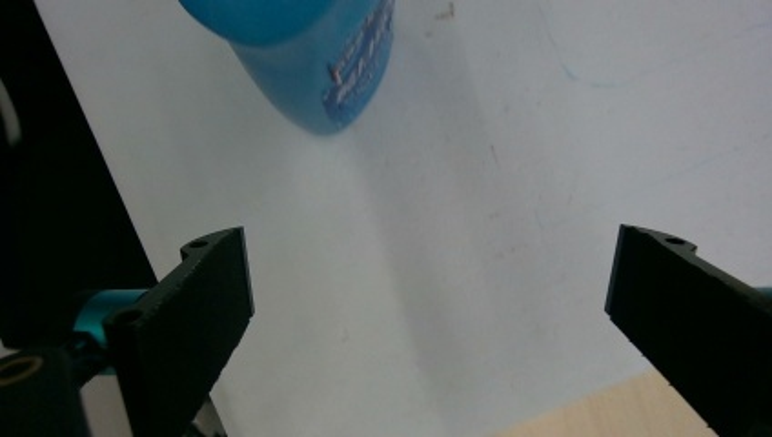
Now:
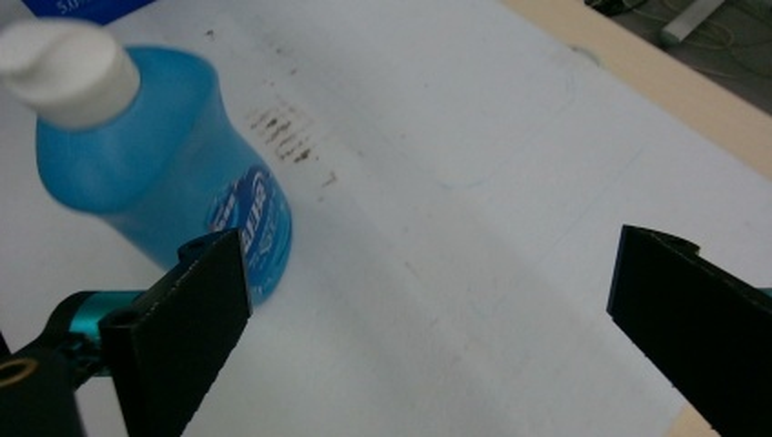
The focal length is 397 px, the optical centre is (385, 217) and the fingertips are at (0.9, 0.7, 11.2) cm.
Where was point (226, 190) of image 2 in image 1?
[360, 26]
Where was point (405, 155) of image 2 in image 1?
[541, 15]
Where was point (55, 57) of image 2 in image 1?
out of view
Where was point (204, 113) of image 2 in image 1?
out of view
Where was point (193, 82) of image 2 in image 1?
out of view
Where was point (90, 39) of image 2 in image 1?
out of view
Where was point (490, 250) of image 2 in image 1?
[582, 166]
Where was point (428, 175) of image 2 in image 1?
[557, 53]
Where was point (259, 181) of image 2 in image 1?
[387, 8]
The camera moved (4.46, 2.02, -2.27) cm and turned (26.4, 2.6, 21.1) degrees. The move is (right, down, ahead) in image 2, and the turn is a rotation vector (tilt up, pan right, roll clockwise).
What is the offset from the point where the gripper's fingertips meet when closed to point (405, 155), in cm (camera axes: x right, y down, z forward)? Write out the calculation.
Match in image 1: (541, 15)
Lens distortion: small
Without the rotation = (541, 15) rotated by (-26.4, -2.6, -21.1) degrees = (462, 178)
Shift in x = 462 − 405 = 57 px
Pixels from centre = 462 − 385 = 77 px
Depth = (focal length × move right − pixels from centre × move ahead) ÷ shift = (397 × 4.46 − 77 × (-2.27)) ÷ 57 = (1770.62 − (-174.79)) ÷ 57 = 1945.41 ÷ 57 = 34.1 cm
Right of the camera = (x − centre x) × depth ÷ focal length = (405 − 385) × 34.1 ÷ 397 = 1.7 cm
Down from the camera = (y − centre y) × depth ÷ focal length = (155 − 217) × 34.1 ÷ 397 = -5.3 cm
From the fingertips = (right, down, depth) − fingertips = (1.7, -5.3, 34.1) − (0.9, 0.7, 11.2) = (0.8, -6.0, 22.9) cm
If I closed now, would that point be between the fingertips? no
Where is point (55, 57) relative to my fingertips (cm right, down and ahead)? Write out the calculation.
Match in image 1: out of view, so can't triangulate
Depth ≈ 13.5 cm
Right of the camera = (x − centre x) × depth ÷ focal length = (55 − 385) × 13.5 ÷ 397 = -11.2 cm
Down from the camera = (y − centre y) × depth ÷ focal length = (57 − 217) × 13.5 ÷ 397 = -5.4 cm
From the fingertips = (right, down, depth) − fingertips = (-11.2, -5.4, 13.5) − (0.9, 0.7, 11.2) = (-12.1, -6.1, 2.3) cm
If I closed now, would that point be between the fingertips? no
